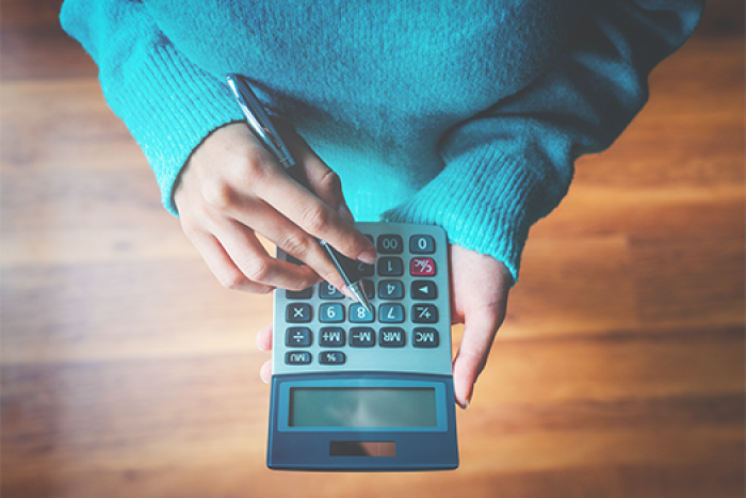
the calculator at (367, 364) width across - 10.4 cm
the black pen at (294, 172) longest visible dimension - 13.2 cm
straight-line distance the black pen at (294, 172) to the calculator at (367, 364) - 11.2 cm
